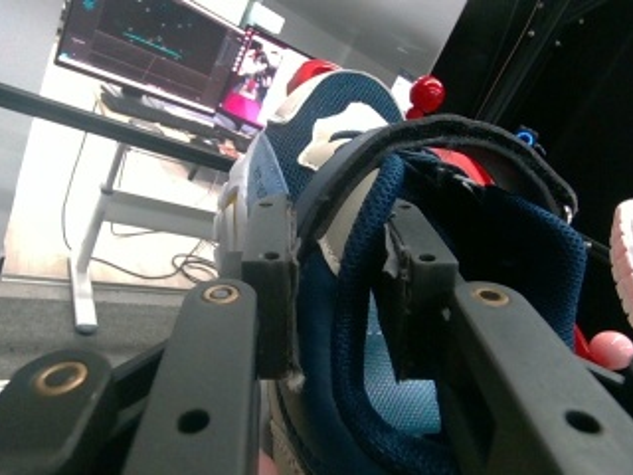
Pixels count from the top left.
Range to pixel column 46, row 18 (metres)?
It's 1.228 m away.
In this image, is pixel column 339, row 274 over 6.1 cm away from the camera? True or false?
True.
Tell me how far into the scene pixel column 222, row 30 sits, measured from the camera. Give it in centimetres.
About 158.5 cm from the camera.
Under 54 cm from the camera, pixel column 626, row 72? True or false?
False.
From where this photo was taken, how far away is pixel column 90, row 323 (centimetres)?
It's about 148.0 cm away.
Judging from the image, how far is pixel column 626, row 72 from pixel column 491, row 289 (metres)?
It's about 1.639 m.
